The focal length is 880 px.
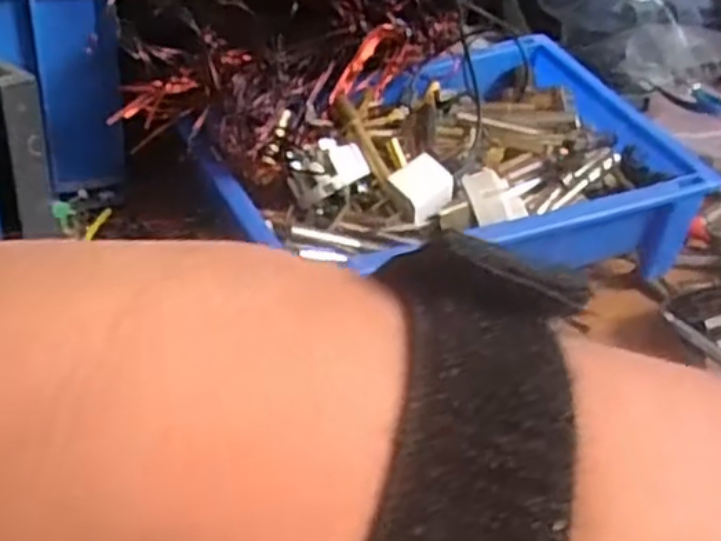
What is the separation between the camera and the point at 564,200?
1.865ft

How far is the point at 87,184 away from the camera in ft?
2.038

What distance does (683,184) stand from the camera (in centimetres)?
56.0

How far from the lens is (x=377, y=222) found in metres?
0.520

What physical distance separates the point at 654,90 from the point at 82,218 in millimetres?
524

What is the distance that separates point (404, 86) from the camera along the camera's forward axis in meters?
0.636

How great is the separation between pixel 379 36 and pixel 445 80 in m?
0.065

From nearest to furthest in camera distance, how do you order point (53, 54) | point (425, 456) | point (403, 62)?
point (425, 456)
point (53, 54)
point (403, 62)

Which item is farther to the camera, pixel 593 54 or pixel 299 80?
pixel 593 54

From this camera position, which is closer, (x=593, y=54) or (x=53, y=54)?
(x=53, y=54)

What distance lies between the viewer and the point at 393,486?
9.1cm

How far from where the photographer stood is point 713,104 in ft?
2.624

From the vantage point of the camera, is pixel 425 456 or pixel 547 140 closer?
pixel 425 456

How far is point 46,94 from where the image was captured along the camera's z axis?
58.7 cm

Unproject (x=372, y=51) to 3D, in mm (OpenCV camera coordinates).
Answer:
(9, -154, 618)

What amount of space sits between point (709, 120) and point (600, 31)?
5.75 inches

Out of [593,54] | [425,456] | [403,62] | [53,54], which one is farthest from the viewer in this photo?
[593,54]

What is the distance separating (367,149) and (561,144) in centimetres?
13.2

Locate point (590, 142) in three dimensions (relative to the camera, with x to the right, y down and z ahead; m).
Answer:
(0.157, -0.087, 0.591)

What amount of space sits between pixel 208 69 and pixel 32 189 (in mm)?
226

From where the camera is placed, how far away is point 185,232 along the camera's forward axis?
62.4cm

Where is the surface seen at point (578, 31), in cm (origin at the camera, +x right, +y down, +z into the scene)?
(21.5, -23.7, 86.0)

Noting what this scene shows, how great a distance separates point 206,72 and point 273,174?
2.96 inches
